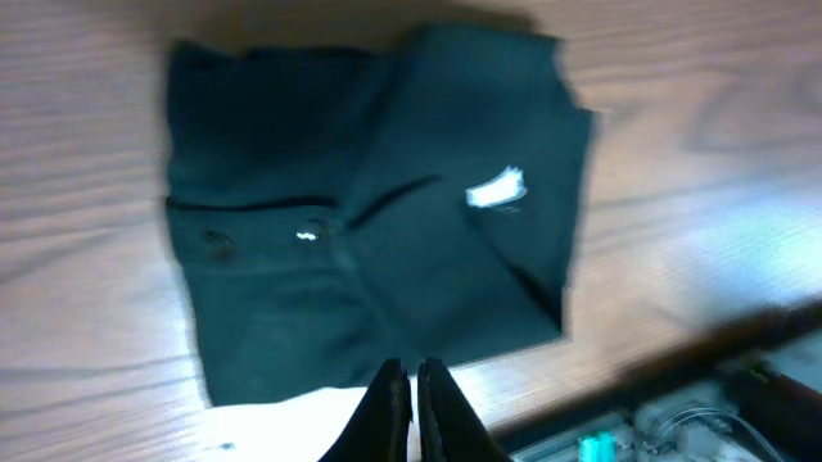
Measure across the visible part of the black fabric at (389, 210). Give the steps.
Real span ≈ 24.3 cm
Opposite edges: (168, 227), (577, 196)
Span in the image = √((577 − 168)² + (227 − 196)²) = 410 px
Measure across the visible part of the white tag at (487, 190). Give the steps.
Real span ≈ 3.8 cm
Opposite edges: (466, 198), (523, 179)
Span in the image = √((523 − 466)² + (198 − 179)²) = 60 px
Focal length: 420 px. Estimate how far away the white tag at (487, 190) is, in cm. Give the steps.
Distance from the camera = focal length × real span / span in the image = 420 × 3.8 / 60 = 26.6 cm
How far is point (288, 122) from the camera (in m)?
0.216
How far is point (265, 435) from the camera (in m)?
0.248
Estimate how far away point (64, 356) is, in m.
0.208
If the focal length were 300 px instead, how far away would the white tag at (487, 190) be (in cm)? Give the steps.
Distance from the camera = focal length × real span / span in the image = 300 × 3.8 / 60 = 19.0 cm
